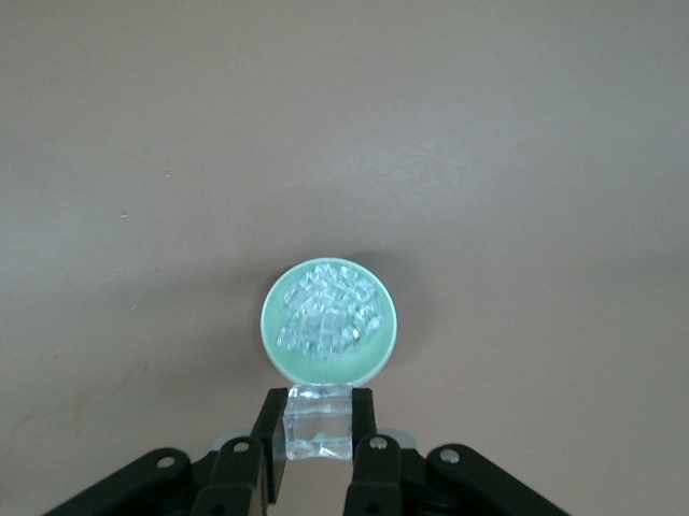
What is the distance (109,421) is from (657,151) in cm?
67.6

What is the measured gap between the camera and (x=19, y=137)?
0.443 metres

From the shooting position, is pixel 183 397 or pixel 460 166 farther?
pixel 183 397

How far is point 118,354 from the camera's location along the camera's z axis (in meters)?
0.469

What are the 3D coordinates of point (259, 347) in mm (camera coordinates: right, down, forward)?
(-97, 99, 466)

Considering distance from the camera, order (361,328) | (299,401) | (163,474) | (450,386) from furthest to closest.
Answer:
(450,386), (361,328), (299,401), (163,474)

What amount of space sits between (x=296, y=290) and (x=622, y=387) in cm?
38.1

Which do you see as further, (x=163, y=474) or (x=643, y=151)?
(x=643, y=151)

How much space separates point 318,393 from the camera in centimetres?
15.5

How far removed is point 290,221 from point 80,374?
0.300 m

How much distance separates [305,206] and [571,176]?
0.284 meters

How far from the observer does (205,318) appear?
1.519 ft

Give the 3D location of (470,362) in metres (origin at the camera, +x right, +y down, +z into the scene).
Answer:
(0.138, 0.115, 0.463)

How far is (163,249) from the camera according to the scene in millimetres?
455

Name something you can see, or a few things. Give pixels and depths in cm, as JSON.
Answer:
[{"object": "ice cube", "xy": [318, 421], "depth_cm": 14.2}]

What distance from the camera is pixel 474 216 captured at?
445mm

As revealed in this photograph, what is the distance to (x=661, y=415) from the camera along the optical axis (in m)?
0.467

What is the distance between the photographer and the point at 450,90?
431 millimetres
